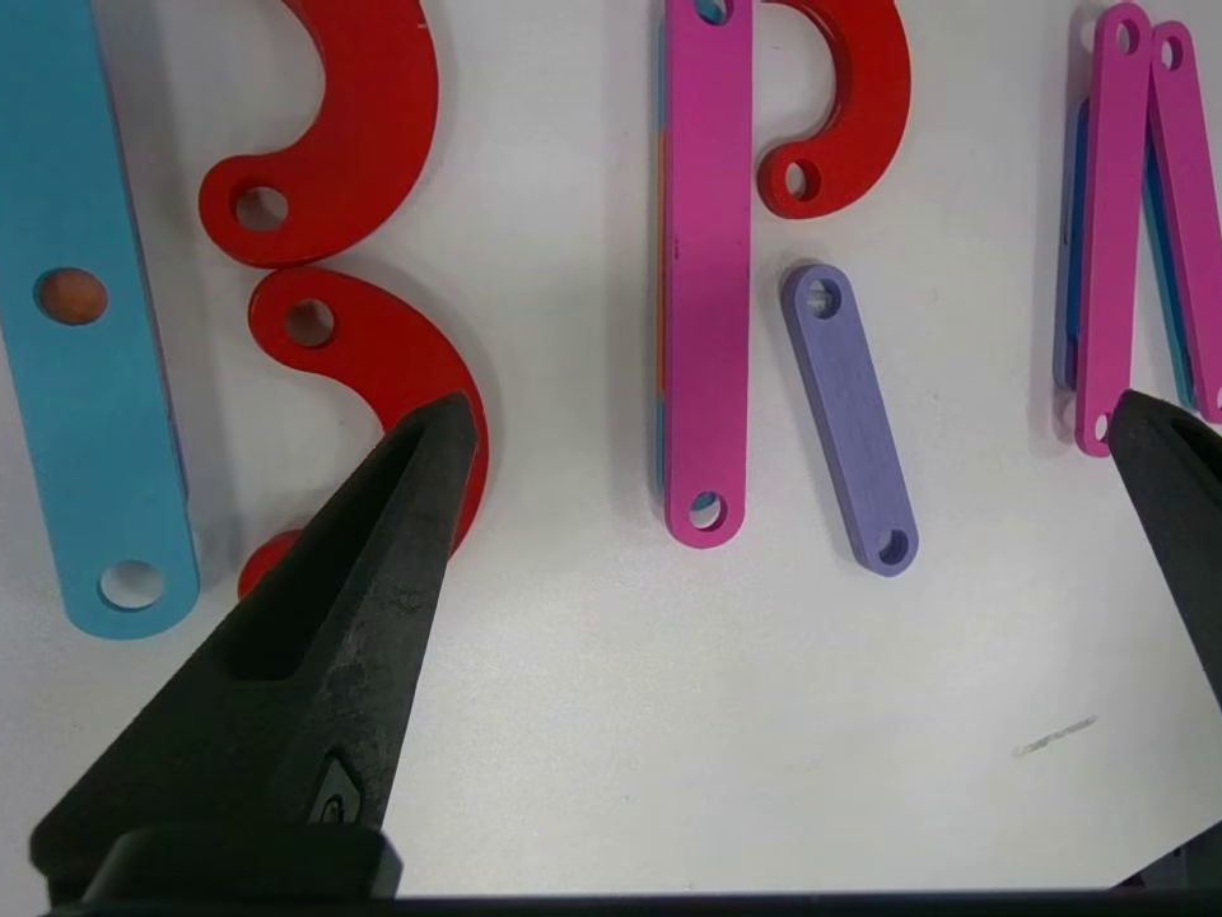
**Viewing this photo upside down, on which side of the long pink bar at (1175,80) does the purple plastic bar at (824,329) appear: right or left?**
Right

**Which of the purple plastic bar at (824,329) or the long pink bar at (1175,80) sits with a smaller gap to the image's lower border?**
The purple plastic bar

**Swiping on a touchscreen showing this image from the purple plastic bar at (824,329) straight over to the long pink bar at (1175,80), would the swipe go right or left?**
Right

